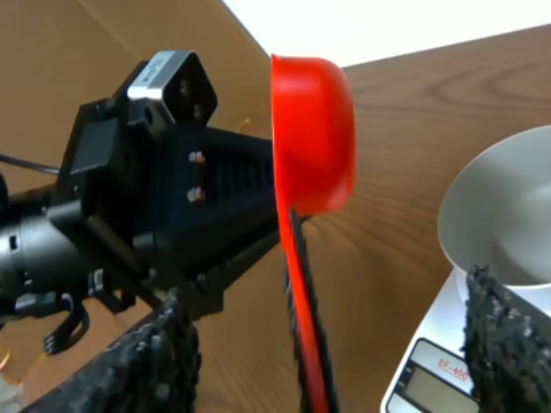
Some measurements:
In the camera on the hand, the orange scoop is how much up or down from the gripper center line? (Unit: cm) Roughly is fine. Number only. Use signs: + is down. -3
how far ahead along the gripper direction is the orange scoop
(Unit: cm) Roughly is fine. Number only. 7
